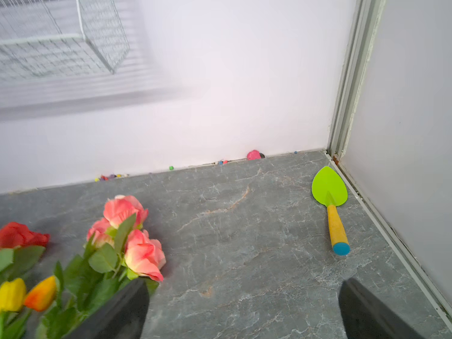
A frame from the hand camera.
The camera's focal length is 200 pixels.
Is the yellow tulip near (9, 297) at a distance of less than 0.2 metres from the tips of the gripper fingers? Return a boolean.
false

